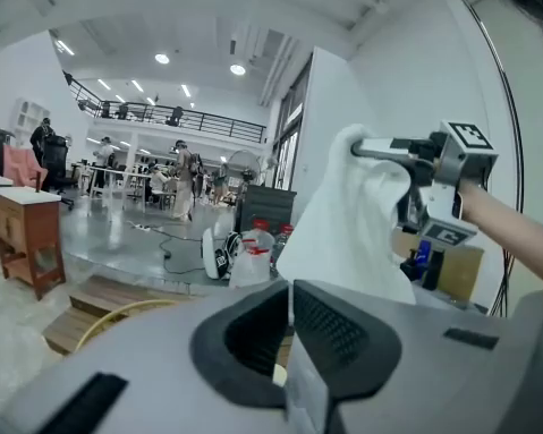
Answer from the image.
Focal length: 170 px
### Estimate the extra distance from the camera to point column 160, row 188 compared with point column 281, row 200.
Roughly 195 centimetres

### If you measured from the camera, would point column 193, row 219 or point column 402, row 79 be closer?
Point column 402, row 79

### In this picture, how far from the camera is point column 276, row 49?
Roughly 359 centimetres

